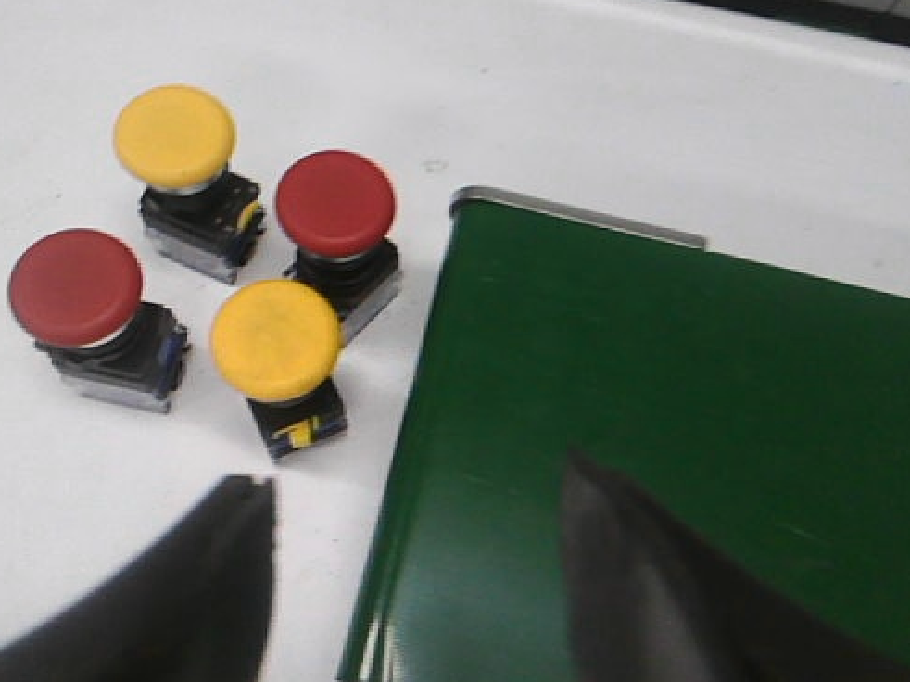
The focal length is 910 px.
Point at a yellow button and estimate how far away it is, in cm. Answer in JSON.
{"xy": [173, 134], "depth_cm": 29.2}
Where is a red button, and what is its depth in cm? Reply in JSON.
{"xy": [75, 291], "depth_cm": 26.7}
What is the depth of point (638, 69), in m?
0.402
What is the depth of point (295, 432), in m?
0.290
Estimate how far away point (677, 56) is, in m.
0.406
